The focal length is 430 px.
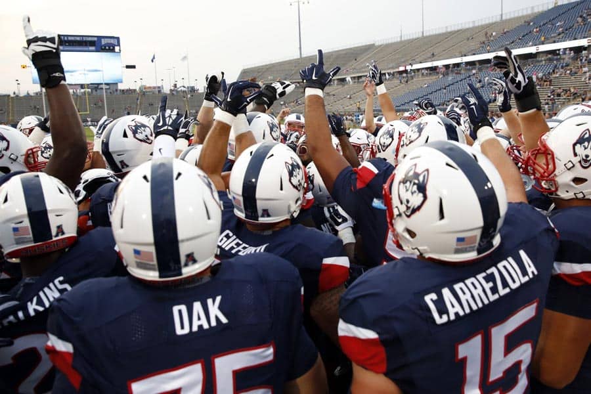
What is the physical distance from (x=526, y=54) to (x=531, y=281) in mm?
37881

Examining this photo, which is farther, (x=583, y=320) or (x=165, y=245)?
(x=583, y=320)

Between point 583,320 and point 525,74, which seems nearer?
point 583,320

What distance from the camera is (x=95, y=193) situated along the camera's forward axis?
3.43m

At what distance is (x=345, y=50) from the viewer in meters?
60.7

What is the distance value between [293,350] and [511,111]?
3.63 metres

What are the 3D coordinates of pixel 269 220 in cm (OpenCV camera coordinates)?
(-16, 15, 273)

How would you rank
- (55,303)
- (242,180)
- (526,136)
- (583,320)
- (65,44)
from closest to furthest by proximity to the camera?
(55,303) → (583,320) → (242,180) → (526,136) → (65,44)

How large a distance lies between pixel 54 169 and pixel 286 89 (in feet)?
8.92

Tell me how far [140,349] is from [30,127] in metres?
8.23

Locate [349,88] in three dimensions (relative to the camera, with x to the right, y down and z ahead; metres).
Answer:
(6.01, -11.98, 47.78)

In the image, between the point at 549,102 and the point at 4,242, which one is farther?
the point at 549,102

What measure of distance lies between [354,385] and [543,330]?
1192 millimetres

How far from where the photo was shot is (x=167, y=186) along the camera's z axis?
1.77 metres

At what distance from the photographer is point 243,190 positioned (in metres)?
2.72

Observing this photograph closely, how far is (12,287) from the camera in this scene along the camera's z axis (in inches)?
108

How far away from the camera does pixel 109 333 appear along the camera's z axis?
5.23 feet

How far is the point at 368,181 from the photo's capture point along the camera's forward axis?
293 centimetres

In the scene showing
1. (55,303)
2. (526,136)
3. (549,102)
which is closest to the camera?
(55,303)

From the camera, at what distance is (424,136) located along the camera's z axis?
3.43 metres

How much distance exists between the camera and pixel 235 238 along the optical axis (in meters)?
2.84

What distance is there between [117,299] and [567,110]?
5.34m

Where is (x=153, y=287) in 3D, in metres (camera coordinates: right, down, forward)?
(-0.57, 0.37, 1.74)
